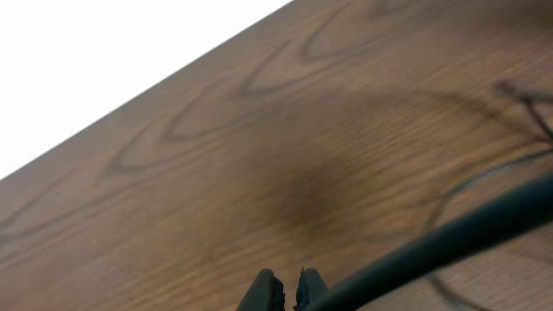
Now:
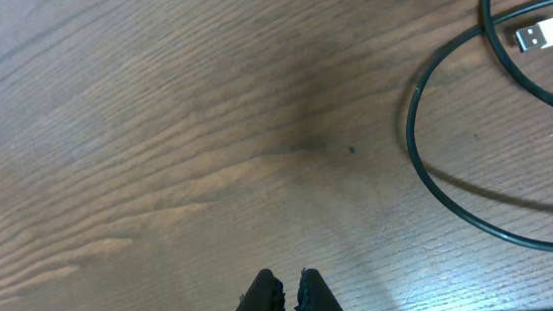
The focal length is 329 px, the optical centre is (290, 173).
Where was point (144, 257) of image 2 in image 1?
out of view
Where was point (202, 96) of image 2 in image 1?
[215, 249]
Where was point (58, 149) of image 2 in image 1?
[95, 291]
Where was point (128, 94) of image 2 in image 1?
[158, 247]
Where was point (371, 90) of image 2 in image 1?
[334, 245]
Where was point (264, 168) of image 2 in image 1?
hidden
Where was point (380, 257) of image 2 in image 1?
out of view
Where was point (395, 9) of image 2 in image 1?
[346, 192]
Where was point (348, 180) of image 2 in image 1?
out of view
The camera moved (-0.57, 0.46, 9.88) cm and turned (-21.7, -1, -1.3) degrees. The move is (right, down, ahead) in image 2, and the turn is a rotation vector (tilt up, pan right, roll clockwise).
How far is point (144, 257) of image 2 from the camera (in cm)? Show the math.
Same point in image 1: out of view, so can't triangulate
Depth ≈ 25.6 cm
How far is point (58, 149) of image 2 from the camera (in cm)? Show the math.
Same point in image 1: (95, 291)
Lens distortion: small
With the camera's turn undone = (95, 291) rotated by (21.7, 1, 1.3) degrees = (112, 157)
Shift in x = 112 − 58 = 54 px
Pixels from centre = 112 − 290 = -178 px
Depth = (focal length × move right − pixels from centre × move ahead) / shift = (329 × (-0.57) − (-178) × 9.88) / 54 = (-187.53 − (-1758.64)) / 54 = 1571.11 / 54 = 29.1 cm
